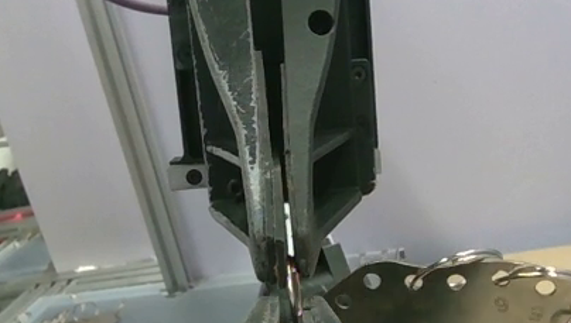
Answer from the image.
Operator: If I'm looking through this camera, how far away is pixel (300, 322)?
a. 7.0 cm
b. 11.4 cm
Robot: b
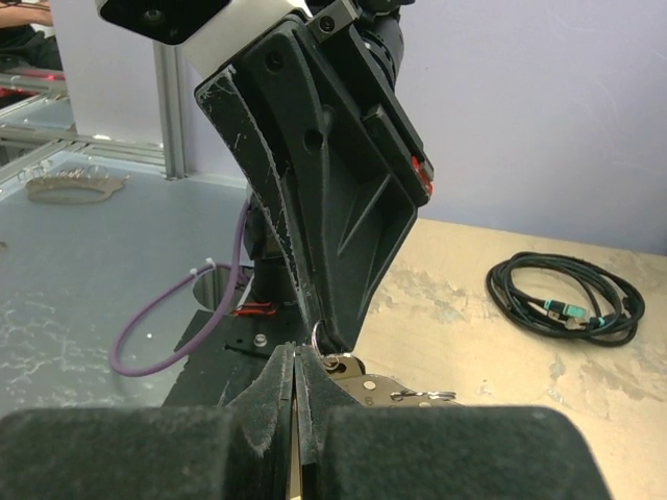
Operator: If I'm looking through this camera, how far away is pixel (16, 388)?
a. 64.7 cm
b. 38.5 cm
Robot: b
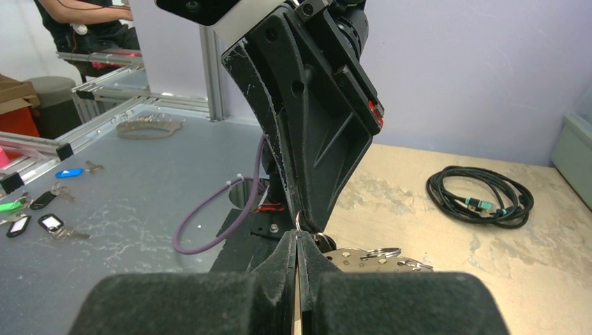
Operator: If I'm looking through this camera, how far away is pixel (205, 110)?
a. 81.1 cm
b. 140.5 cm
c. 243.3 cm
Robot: a
